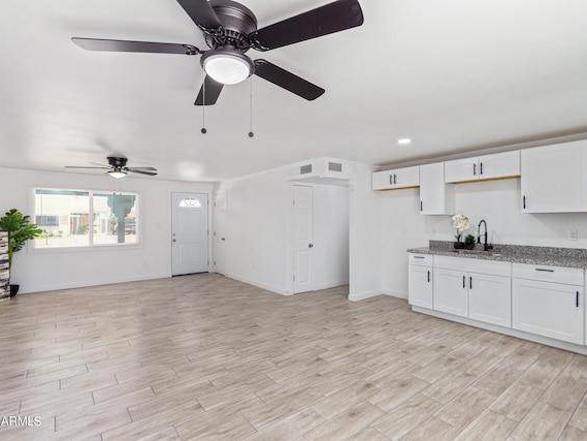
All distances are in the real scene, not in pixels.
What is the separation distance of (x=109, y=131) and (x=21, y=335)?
2844 millimetres

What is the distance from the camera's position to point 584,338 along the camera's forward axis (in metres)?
3.11

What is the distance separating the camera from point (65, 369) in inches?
120

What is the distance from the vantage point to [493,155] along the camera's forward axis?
397 cm

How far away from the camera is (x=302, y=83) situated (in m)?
1.73

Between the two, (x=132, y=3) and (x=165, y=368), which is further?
(x=165, y=368)

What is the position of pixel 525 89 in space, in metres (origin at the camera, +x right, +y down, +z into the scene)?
(1.84, -1.04, 2.40)

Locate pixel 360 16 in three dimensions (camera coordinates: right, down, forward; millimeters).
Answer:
(262, -795, 1187)

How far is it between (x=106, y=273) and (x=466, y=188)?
7.54m

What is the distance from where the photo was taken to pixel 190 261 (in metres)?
8.23

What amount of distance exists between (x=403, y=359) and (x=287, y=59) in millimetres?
2973

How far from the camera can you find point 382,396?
8.24 feet

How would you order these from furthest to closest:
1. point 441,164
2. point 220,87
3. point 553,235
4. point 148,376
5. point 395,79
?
1. point 441,164
2. point 553,235
3. point 148,376
4. point 395,79
5. point 220,87

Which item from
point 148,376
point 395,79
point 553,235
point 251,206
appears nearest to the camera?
point 395,79

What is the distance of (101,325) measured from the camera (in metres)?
4.28

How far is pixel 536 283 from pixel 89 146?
585 centimetres

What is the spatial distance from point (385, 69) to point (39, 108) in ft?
9.95

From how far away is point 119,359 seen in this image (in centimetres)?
324

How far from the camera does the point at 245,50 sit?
1.52 m

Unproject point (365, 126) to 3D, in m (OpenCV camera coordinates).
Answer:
(0.80, -1.03, 3.35)

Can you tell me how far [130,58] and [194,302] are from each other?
4376 millimetres

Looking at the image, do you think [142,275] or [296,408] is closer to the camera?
[296,408]
